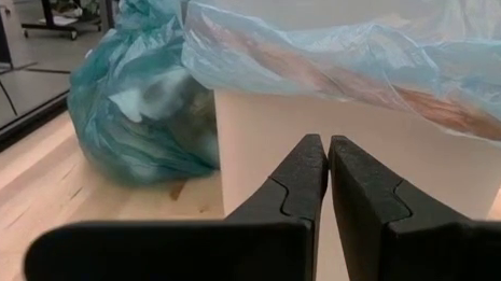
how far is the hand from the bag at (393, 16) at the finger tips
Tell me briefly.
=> The straight-line distance between the gripper tips and the bag at (393, 16) is 0.085 m.
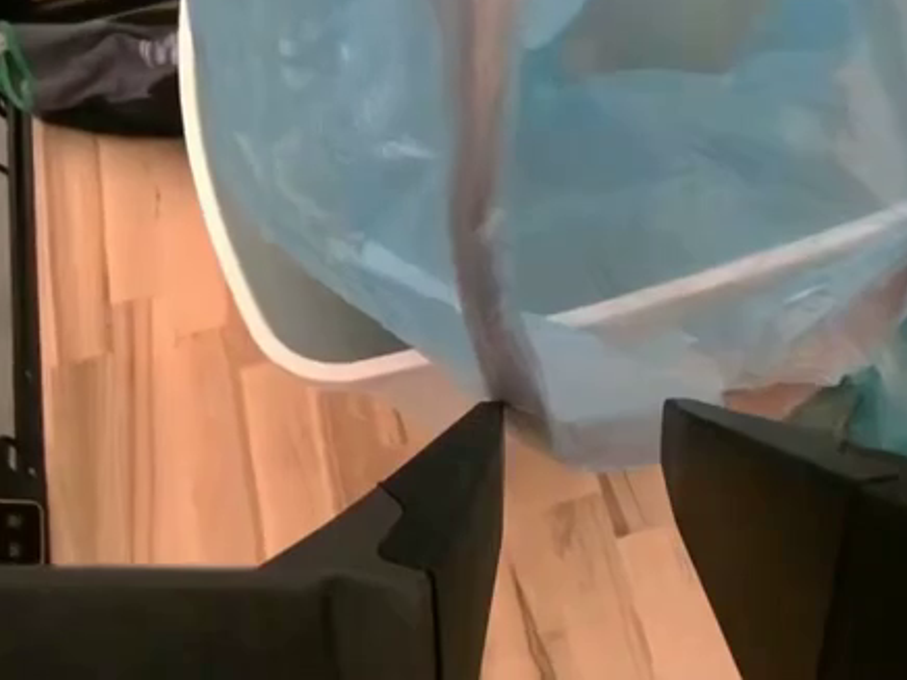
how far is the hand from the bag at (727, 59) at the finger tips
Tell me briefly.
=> The straight-line distance between the gripper tips and the bag at (727, 59) is 0.170 m.
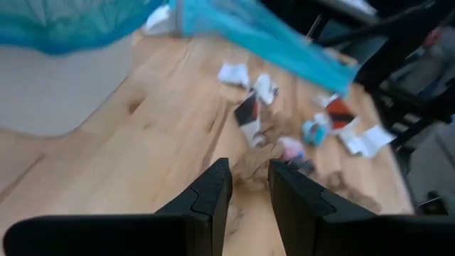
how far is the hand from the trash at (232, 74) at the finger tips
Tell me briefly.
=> The straight-line distance between the gripper tips and the trash at (232, 74) is 0.402 m.
